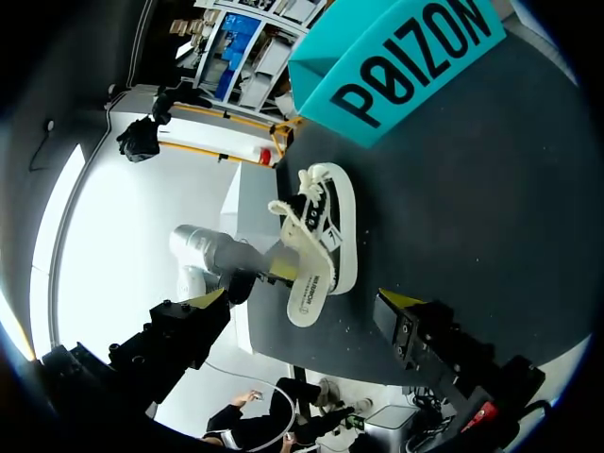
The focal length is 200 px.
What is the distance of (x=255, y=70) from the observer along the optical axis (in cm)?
159.2

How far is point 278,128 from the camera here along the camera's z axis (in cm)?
221.0

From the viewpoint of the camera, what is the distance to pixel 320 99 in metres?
0.244

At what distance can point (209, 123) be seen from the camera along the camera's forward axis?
1.939 m

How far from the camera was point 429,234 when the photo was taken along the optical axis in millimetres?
224

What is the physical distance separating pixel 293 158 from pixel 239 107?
6.456 ft

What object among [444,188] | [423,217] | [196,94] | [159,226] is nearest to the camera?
[444,188]

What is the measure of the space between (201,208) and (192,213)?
102mm

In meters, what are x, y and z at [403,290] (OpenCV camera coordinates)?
(0.142, 0.094, 0.244)

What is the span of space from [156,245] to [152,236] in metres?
0.094

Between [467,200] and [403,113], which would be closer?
[467,200]

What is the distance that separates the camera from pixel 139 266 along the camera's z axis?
1.229 m

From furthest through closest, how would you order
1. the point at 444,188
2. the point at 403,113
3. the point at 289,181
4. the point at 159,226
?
1. the point at 159,226
2. the point at 289,181
3. the point at 403,113
4. the point at 444,188

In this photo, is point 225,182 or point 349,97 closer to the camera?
point 349,97

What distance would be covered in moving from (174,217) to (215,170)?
67.8 centimetres

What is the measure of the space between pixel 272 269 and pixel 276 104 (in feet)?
8.689

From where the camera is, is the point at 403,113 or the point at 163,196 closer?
the point at 403,113

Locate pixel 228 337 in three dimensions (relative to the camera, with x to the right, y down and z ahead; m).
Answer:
(-0.620, 0.956, 1.396)

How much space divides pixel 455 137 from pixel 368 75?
5.73 inches

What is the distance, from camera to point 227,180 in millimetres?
1945

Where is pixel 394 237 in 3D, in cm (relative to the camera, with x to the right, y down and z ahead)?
(13.6, 2.0, 27.5)

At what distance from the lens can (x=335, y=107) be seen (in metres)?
0.257

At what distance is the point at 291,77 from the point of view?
0.326 metres
